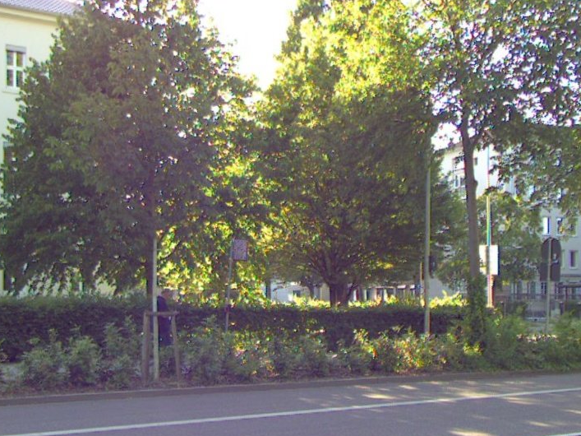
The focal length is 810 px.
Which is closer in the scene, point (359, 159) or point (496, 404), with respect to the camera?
point (496, 404)

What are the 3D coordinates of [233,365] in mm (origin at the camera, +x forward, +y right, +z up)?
(14890, -1068, -2634)

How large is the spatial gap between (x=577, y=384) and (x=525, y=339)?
679cm

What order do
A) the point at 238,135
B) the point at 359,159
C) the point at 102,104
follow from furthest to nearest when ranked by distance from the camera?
the point at 238,135 → the point at 359,159 → the point at 102,104

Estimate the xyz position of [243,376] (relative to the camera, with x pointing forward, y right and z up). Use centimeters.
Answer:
(1485, -89, -282)

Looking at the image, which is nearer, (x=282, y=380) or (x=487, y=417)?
(x=487, y=417)

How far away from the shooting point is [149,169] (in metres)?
14.8

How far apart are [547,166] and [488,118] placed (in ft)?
11.6

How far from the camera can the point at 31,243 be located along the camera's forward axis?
80.8 ft

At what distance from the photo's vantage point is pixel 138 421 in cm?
936

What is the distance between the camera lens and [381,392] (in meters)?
12.8

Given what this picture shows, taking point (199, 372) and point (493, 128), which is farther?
point (493, 128)

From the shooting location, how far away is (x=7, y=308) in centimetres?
1818

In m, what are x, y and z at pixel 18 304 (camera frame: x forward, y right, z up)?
(18.29, -6.37, -1.94)

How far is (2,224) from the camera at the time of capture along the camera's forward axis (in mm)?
22455

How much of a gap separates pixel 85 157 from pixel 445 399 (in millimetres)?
7009

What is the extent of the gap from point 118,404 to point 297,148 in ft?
40.1

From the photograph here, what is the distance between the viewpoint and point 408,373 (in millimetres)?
16996

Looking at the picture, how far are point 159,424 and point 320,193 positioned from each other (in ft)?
57.3

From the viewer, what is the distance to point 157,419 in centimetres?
954

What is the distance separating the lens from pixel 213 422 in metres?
9.27

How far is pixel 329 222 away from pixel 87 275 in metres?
8.79

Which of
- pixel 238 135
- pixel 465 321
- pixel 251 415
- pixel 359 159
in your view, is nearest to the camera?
pixel 251 415
